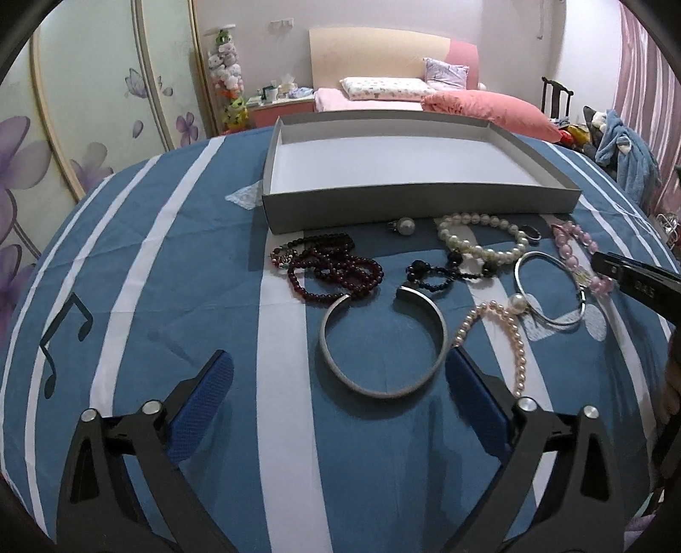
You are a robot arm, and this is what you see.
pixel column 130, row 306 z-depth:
15 cm
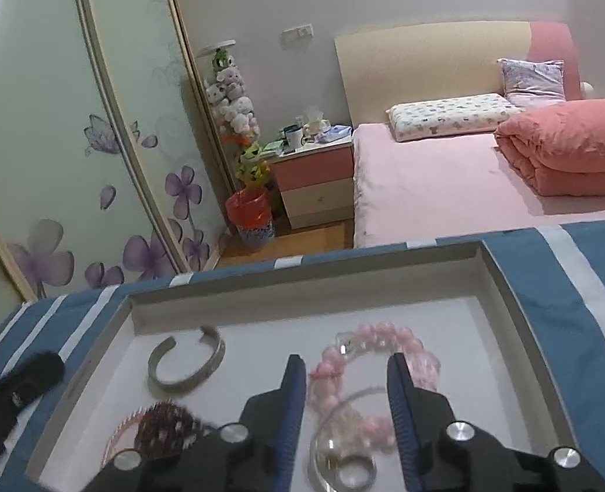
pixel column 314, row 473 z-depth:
16 cm
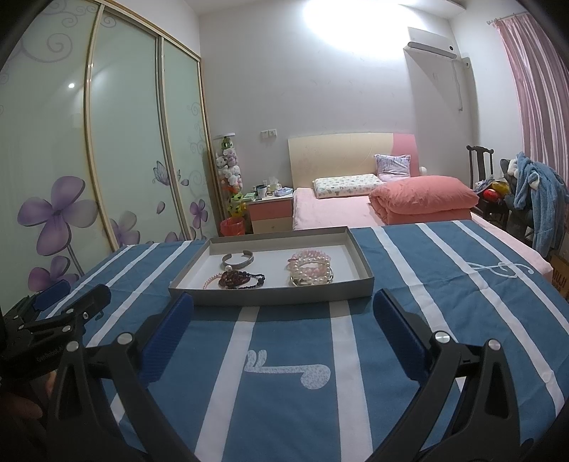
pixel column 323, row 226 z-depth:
136 cm
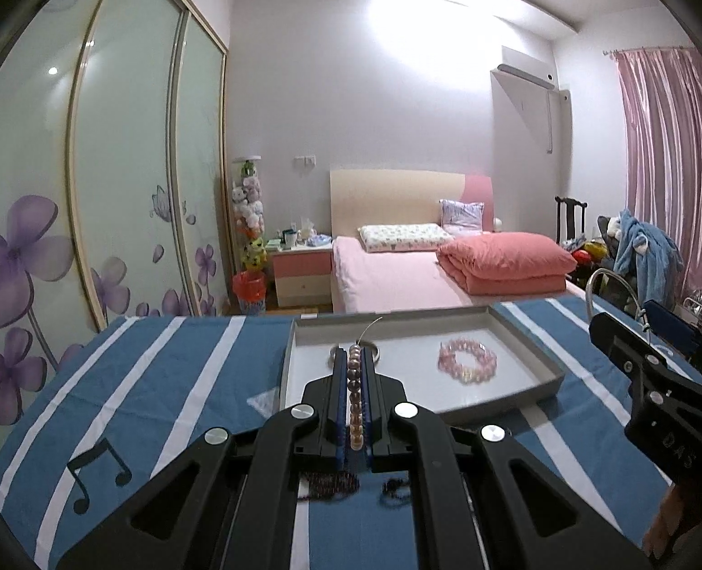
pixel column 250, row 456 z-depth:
6 cm
